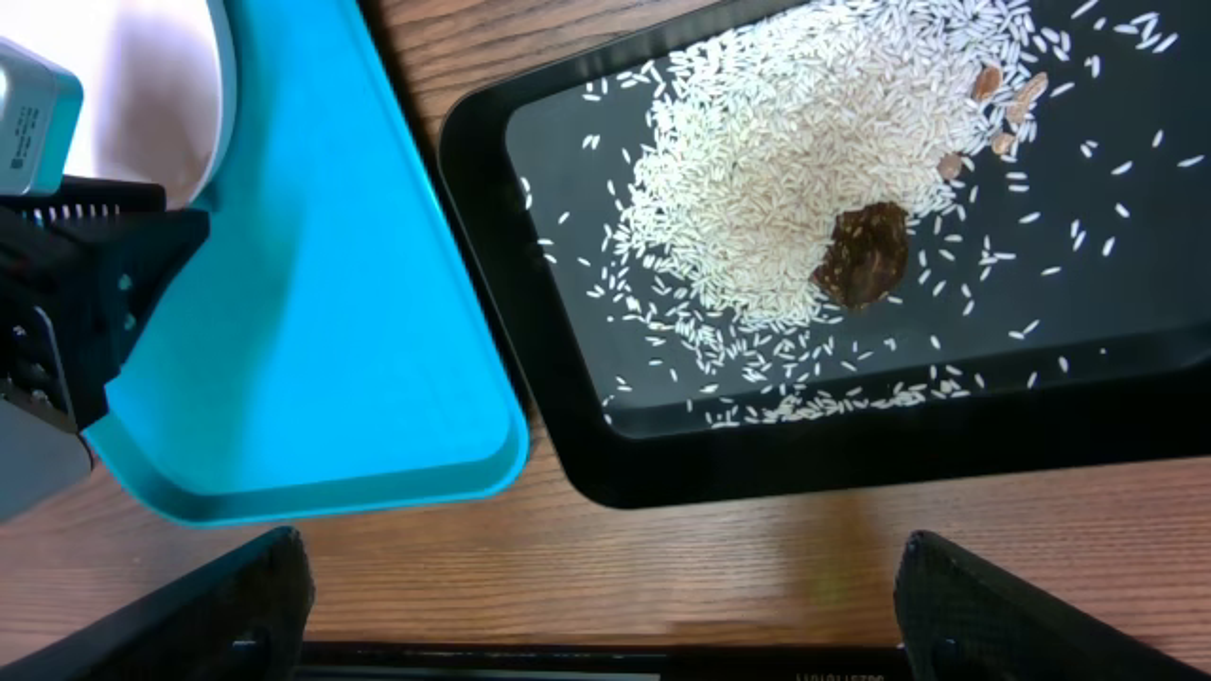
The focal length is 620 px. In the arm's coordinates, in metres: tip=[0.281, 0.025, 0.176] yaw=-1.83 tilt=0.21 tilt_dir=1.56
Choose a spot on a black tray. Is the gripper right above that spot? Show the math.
Black tray: pixel (1107, 415)
Going straight down, the gripper lands at: (693, 226)
Error right in the image ~ 0.167 m
Error up in the image ~ -0.060 m
Image right, in the arm's axes = (cos(yaw), sin(yaw)) = (cos(-1.83), sin(-1.83)) = (-0.256, -0.967)
Image up, in the arm's axes = (-sin(yaw), cos(yaw)) = (0.967, -0.256)
Move = error right * image right + error up * image up = 0.167 * (-0.256, -0.967) + (-0.060) * (0.967, -0.256) = (-0.101, -0.146) m
Goal = tip + move = (0.281, 0.025) + (-0.101, -0.146) = (0.180, -0.121) m
Distance to move = sqrt((-0.101)**2 + (-0.146)**2) = 0.178 m
Lined up (within 0.02 m)? 0.178 >= 0.02, so no
